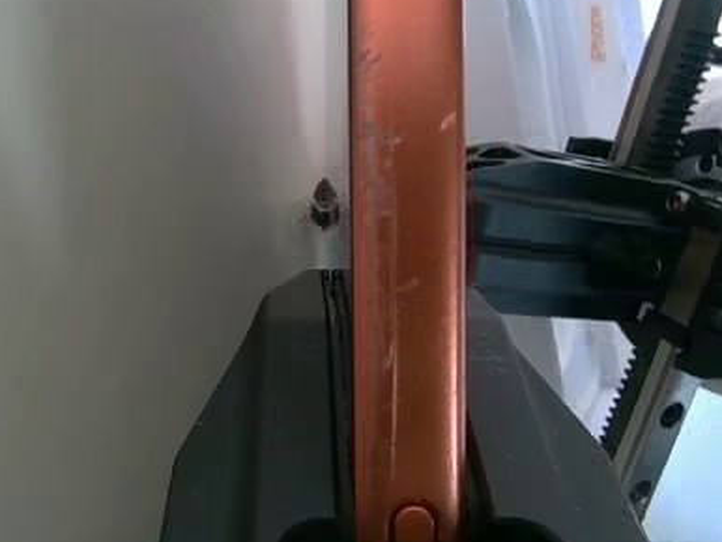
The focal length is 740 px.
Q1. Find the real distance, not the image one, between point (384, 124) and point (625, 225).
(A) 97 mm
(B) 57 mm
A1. (A) 97 mm

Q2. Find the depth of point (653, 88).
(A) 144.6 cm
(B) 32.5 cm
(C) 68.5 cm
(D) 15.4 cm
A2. (D) 15.4 cm

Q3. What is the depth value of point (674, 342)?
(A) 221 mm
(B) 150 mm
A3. (B) 150 mm

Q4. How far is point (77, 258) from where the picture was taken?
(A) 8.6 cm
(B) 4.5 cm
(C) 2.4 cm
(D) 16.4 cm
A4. (A) 8.6 cm

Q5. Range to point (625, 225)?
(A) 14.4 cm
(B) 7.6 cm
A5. (A) 14.4 cm

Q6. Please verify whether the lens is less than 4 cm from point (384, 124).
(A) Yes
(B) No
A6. (B) No

